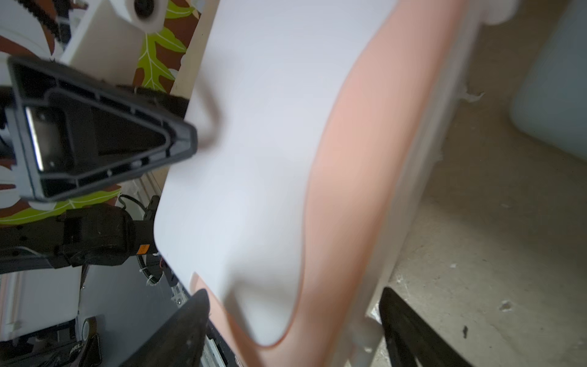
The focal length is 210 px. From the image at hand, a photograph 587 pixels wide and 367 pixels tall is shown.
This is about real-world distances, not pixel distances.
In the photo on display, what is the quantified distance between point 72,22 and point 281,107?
171 millimetres

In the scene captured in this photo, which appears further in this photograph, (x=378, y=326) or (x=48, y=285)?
(x=48, y=285)

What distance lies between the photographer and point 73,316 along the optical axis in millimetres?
666

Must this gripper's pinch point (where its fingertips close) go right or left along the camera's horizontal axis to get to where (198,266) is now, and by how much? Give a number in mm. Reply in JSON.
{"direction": "left", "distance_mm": 55}

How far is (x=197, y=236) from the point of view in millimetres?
122

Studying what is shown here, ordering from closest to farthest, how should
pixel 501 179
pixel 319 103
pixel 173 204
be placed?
pixel 319 103, pixel 173 204, pixel 501 179

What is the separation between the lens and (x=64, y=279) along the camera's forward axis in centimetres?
64.9

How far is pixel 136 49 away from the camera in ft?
0.515

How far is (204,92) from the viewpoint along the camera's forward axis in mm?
128

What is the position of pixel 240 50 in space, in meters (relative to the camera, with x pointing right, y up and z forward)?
(-0.027, 0.065, 0.108)

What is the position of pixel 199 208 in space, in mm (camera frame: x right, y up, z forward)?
(-55, -14, 123)

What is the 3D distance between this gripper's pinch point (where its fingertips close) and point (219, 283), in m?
0.040

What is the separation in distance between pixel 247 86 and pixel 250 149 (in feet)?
0.099

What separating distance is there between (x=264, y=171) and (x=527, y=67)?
231 millimetres

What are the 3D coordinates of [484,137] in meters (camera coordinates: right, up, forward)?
(0.164, 0.036, 0.175)

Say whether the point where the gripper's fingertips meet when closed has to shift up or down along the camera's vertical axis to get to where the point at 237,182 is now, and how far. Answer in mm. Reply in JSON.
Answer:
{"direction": "up", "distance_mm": 51}

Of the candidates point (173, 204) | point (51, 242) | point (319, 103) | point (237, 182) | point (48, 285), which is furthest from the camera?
point (48, 285)

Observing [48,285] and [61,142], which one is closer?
[61,142]

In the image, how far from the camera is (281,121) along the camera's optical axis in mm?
85

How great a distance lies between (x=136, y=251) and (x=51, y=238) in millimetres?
112

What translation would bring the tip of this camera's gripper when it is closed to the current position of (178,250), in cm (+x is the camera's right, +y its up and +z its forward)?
(-7.4, 0.9, 3.9)

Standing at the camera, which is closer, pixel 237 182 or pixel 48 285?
pixel 237 182

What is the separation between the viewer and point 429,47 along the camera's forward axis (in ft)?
0.187

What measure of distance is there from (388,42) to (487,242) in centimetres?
18.6

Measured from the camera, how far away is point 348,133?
66 mm

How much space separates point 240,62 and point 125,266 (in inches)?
25.32

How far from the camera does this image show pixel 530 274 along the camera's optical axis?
0.150 metres
